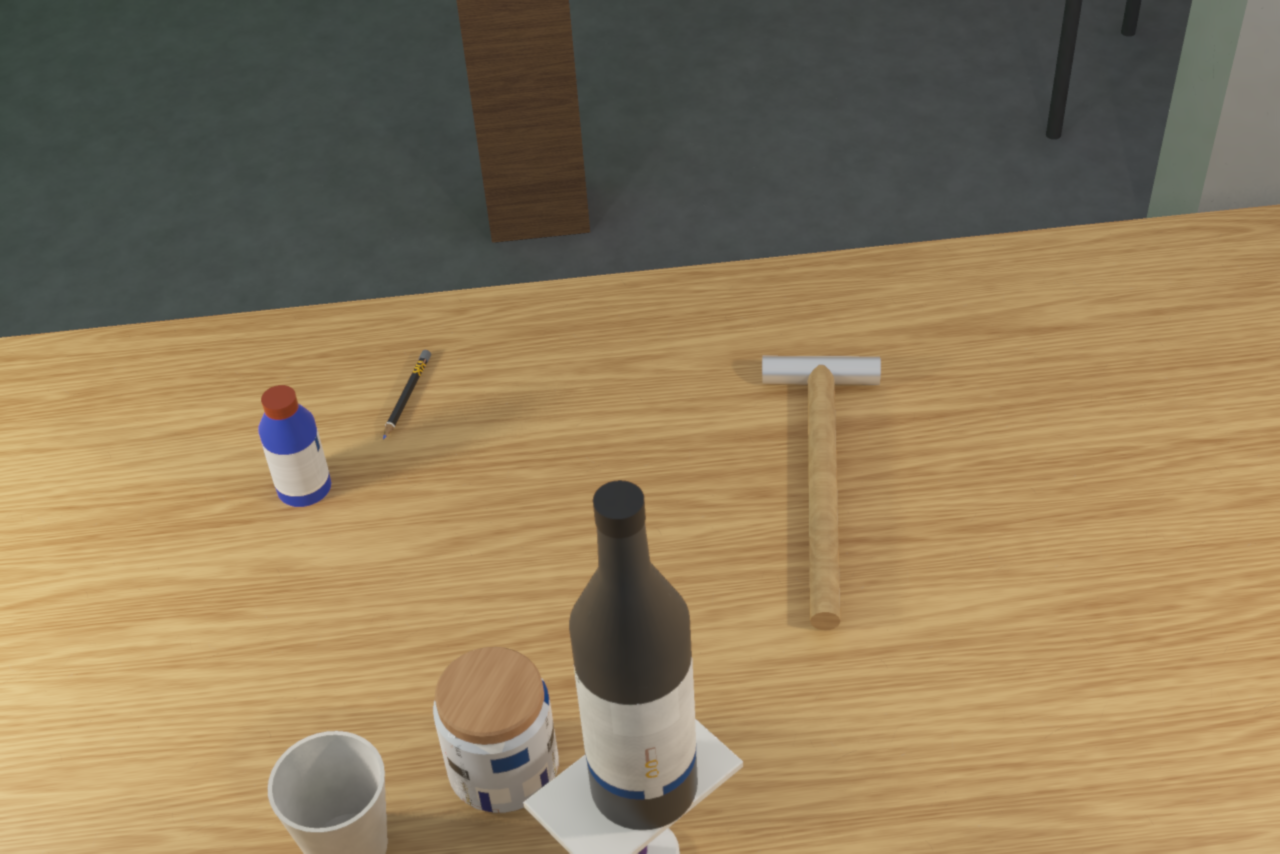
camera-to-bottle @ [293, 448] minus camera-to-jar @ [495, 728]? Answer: 0.8 ft
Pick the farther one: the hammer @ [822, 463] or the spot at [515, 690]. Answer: The hammer @ [822, 463]
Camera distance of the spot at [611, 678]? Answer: 3.4 ft
